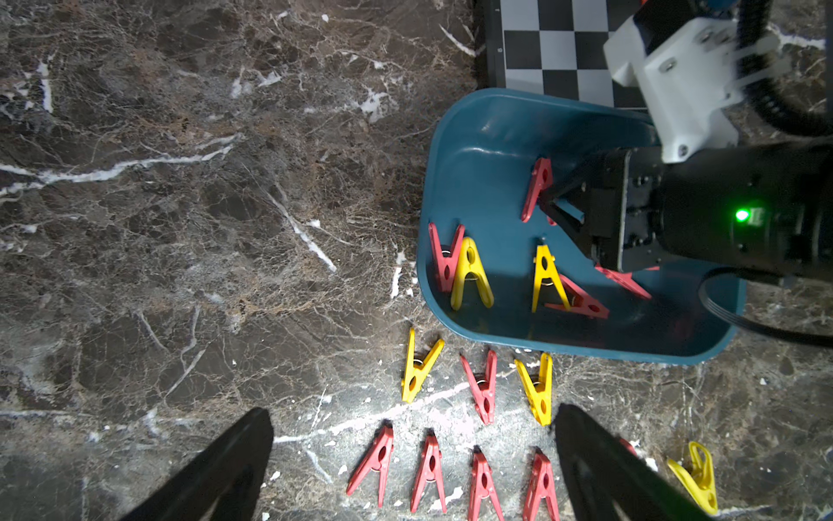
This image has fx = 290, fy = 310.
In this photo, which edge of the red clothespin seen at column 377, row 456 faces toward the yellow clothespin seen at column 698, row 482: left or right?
Right

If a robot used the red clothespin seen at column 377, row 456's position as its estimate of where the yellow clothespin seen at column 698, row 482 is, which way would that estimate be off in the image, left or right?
Left

